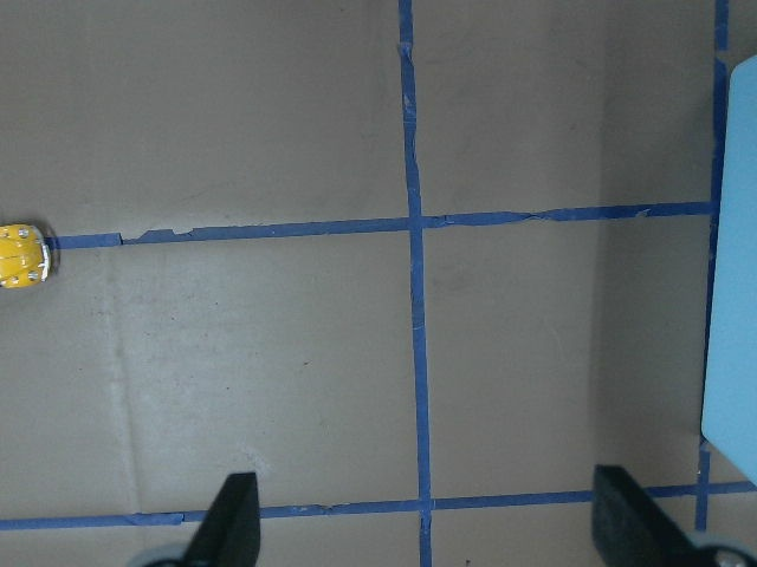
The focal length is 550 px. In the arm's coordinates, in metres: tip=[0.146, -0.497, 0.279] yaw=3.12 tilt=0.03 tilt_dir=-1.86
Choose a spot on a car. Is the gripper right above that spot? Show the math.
Car: pixel (25, 253)
Where the gripper would land: (394, 324)
Gap right in the picture ≈ -0.280 m
Gap up in the picture ≈ 0.066 m
Picture right, in the arm's axes = (cos(yaw), sin(yaw)) = (cos(3.12), sin(3.12)) = (-1.000, 0.022)
Picture up, in the arm's axes = (-sin(yaw), cos(yaw)) = (-0.022, -1.000)
Move = gap right × picture right + gap up × picture up = -0.280 × (-1.000, 0.022) + 0.066 × (-0.022, -1.000) = (0.279, -0.072) m
New position = tip + move = (0.146, -0.497) + (0.279, -0.072) = (0.425, -0.569) m
Distance to move = √(0.279² + (-0.072)²) = 0.288 m
Lined up (within 0.02 m)? 0.288 ≥ 0.02, so no
